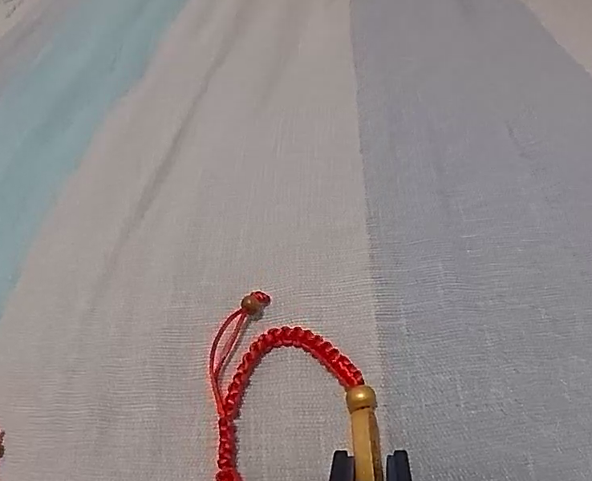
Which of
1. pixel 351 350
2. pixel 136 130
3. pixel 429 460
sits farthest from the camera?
pixel 136 130

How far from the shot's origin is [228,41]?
33.0 cm

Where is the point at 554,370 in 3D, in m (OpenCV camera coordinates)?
(0.077, 0.037, 0.130)

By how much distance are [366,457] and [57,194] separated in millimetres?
200

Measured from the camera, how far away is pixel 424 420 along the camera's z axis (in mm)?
126

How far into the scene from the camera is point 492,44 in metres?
0.291

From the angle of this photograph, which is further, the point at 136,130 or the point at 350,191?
the point at 136,130

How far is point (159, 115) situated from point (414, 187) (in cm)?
15.3

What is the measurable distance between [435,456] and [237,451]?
0.178 feet

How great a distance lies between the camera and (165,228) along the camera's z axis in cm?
19.6

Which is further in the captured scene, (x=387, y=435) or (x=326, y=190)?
(x=326, y=190)

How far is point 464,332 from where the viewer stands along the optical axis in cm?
14.3

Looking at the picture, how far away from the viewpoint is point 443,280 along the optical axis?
158 mm

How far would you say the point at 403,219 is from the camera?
0.591 feet

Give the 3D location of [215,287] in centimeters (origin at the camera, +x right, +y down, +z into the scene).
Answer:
(-2.8, 1.5, 16.9)

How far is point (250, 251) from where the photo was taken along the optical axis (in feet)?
0.586

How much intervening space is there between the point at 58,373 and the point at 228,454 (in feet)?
0.240

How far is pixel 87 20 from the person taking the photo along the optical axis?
0.445m

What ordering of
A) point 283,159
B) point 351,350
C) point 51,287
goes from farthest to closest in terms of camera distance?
point 283,159, point 51,287, point 351,350

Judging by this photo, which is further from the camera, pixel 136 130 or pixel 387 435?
pixel 136 130

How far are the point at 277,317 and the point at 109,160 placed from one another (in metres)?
0.143

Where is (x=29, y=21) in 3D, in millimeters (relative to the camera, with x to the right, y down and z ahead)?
(-345, -295, 523)
